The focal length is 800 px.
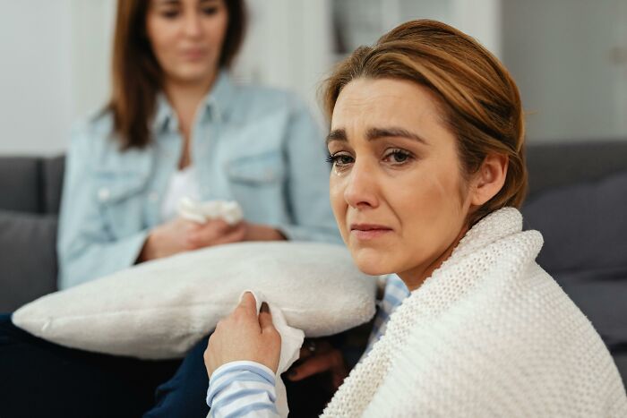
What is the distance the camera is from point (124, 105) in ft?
6.88

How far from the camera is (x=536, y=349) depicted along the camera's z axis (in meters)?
0.87

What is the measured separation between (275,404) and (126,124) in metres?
1.23

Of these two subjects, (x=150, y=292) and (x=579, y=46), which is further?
(x=579, y=46)

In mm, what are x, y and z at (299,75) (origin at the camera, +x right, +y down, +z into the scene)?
(-61, -584, 3494)

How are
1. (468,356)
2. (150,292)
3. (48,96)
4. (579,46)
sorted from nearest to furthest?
(468,356) < (150,292) < (48,96) < (579,46)

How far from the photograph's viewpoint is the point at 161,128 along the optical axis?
2104mm

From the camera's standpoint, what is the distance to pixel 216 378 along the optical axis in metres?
1.04

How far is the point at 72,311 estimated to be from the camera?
1258 mm

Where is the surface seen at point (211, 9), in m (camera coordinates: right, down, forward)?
(-0.27, -0.52, 2.09)

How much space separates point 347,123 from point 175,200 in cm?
109

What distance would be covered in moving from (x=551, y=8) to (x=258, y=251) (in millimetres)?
3506

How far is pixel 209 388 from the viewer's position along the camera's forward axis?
104 centimetres

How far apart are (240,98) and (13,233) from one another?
67cm

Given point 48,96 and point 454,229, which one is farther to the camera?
point 48,96

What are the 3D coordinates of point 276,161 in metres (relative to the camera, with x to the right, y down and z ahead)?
(-0.10, -0.12, 2.05)

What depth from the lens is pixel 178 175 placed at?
207 cm

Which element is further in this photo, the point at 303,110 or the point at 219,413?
the point at 303,110

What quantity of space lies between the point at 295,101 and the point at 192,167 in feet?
1.07

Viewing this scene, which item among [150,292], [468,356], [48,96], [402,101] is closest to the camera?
[468,356]

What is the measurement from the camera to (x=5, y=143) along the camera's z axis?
341 centimetres

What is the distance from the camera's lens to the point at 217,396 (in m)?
1.01

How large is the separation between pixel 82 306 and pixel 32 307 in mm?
90
